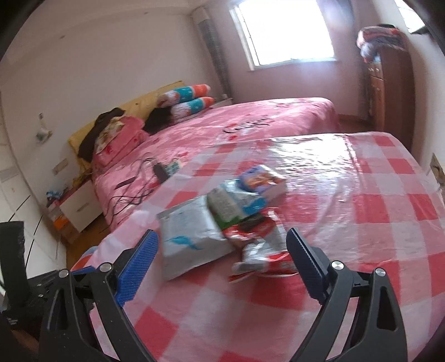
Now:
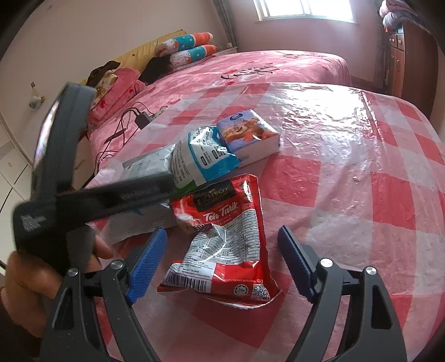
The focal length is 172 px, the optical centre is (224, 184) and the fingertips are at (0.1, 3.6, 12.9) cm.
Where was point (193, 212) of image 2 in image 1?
[242, 233]
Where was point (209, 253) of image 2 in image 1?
[259, 251]
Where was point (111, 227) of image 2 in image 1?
[168, 265]
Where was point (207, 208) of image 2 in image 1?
[250, 230]
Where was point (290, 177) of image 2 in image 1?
[298, 207]
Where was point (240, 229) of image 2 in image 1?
[274, 236]
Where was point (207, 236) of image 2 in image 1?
[254, 244]
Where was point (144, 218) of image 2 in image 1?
[201, 251]
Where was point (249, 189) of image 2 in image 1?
[276, 215]
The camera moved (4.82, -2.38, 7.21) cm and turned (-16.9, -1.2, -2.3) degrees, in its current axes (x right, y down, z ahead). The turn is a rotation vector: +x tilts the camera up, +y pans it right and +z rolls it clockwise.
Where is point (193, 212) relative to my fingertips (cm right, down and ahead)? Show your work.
Same point in image 1: (242, 233)
Lens distortion: small
Without the rotation = (242, 233) rotated by (16.9, 1.2, 2.3) degrees = (244, 182)
Disparity in x = 244 - 193 = 51 px
Pixels from centre = 244 - 224 = 20 px
Depth = (focal length × move right - pixels from centre × move ahead) / disparity = (172 × 4.82 - 20 × 7.21) / 51 = (829.04 - 144.2) / 51 = 684.84 / 51 = 13.4 cm
Right of the camera = (x - centre x) × depth / focal length = (193 - 224) × 13.4 / 172 = -2.4 cm
Down from the camera = (y - centre y) × depth / focal length = (212 - 184) × 13.4 / 172 = 2.2 cm
Offset = (right, down, depth) - fingertips = (-2.4, 2.2, 13.4) - (0.1, 3.6, 12.9) = (-2.5, -1.4, 0.5) cm
Between the fingers? maybe
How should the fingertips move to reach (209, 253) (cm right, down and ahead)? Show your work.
Same point in image 1: (259, 251)
Lens distortion: small
Without the rotation = (259, 251) rotated by (16.9, 1.2, 2.3) degrees = (259, 199)
Disparity in y = 199 - 253 = -54 px
Pixels from centre = 199 - 184 = 15 px
Depth = (focal length × move down - pixels from centre × move ahead) / disparity = (172 × (-2.38) - 15 × 7.21) / (-54) = (-409.36 - 108.15) / (-54) = -517.51 / (-54) = 9.6 cm
Right of the camera ≈ -0.9 cm
Down from the camera ≈ 4.1 cm
Offset = (right, down, depth) - fingertips = (-0.9, 4.1, 9.6) - (0.1, 3.6, 12.9) = (-1.0, 0.5, -3.3) cm
Between the fingers? maybe
